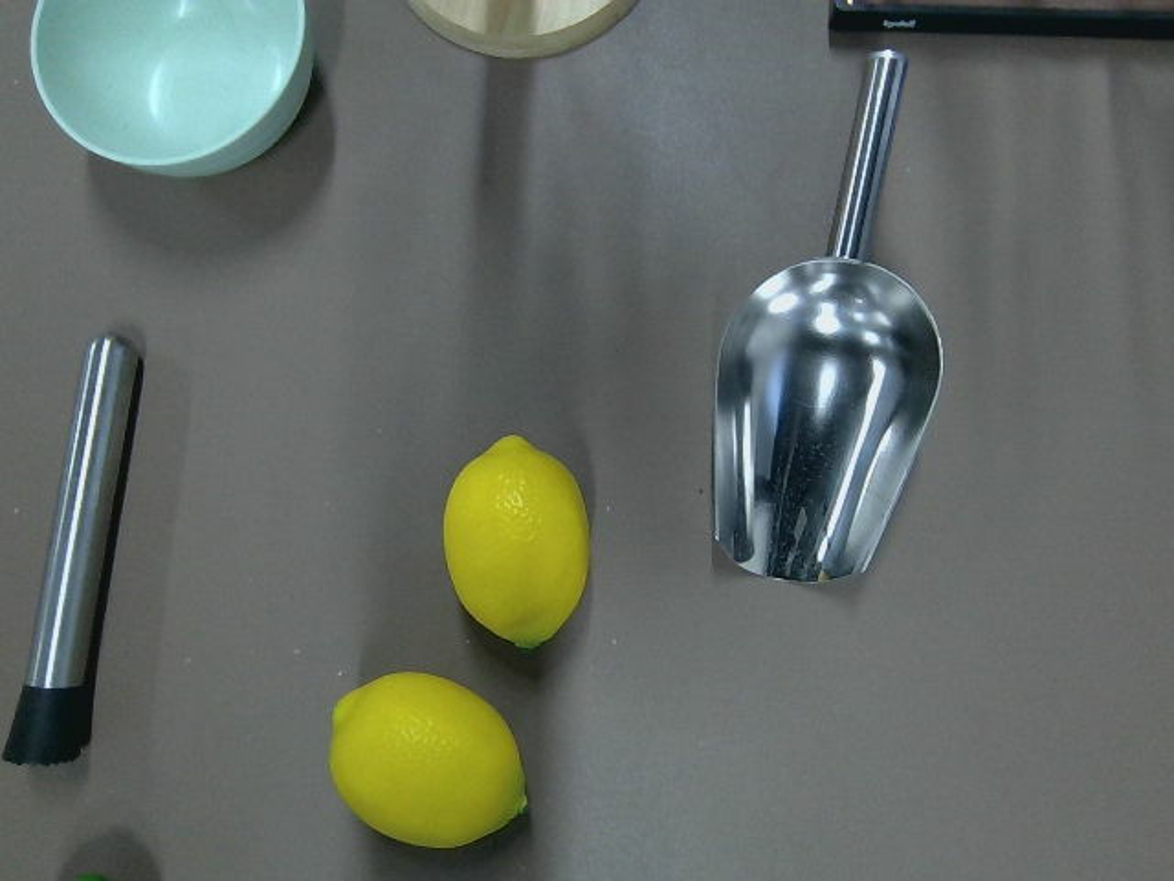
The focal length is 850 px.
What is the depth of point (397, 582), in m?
0.417
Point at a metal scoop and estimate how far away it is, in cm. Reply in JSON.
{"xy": [828, 441], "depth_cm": 38.2}
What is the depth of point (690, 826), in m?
0.395
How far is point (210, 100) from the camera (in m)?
0.445
